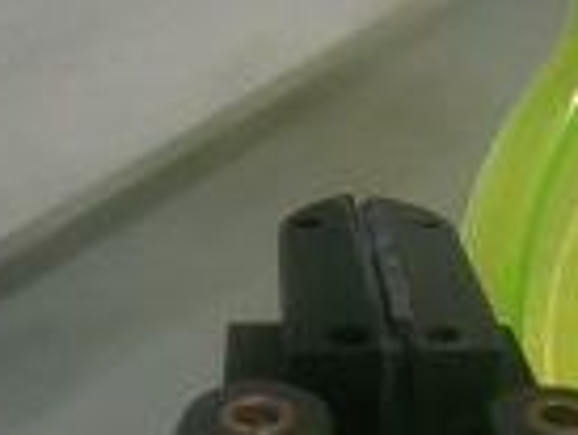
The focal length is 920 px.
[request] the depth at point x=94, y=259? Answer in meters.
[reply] 0.150
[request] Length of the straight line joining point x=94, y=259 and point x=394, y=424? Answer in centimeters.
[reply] 7.8
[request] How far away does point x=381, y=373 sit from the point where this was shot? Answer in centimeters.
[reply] 8.5
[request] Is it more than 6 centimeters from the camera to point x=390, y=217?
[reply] Yes
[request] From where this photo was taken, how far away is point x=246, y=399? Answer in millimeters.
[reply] 81
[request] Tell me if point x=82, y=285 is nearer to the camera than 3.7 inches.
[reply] No
